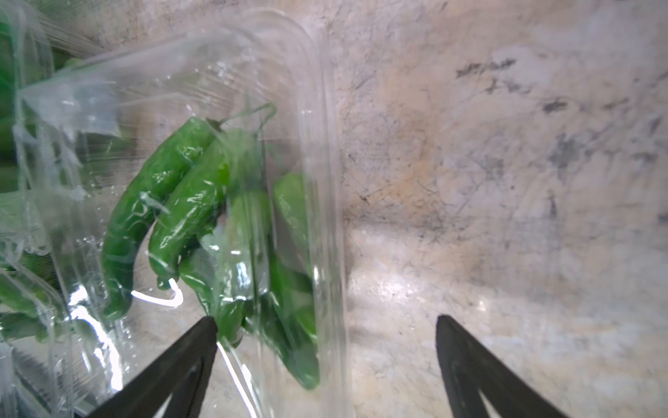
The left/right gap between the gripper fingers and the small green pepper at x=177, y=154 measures 7.5 cm to the left.
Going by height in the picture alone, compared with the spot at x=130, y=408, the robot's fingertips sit higher.
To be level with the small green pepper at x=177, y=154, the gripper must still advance 5.0 cm.
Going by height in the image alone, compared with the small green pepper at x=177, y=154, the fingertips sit lower.
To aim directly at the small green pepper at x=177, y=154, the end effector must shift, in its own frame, up.
